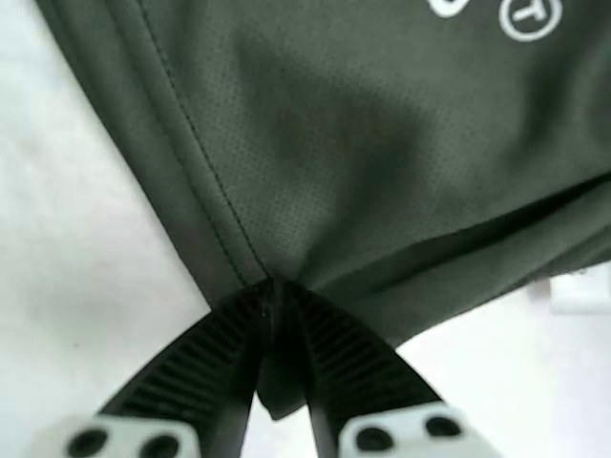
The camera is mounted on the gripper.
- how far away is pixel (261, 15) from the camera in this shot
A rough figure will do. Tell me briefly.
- Close to 4 inches.
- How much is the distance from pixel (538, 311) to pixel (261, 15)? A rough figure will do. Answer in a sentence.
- I get 4 inches.
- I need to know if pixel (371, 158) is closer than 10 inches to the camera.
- Yes.
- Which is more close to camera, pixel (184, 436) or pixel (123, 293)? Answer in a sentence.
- Pixel (184, 436) sits closer.
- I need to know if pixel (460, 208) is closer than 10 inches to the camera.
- Yes.
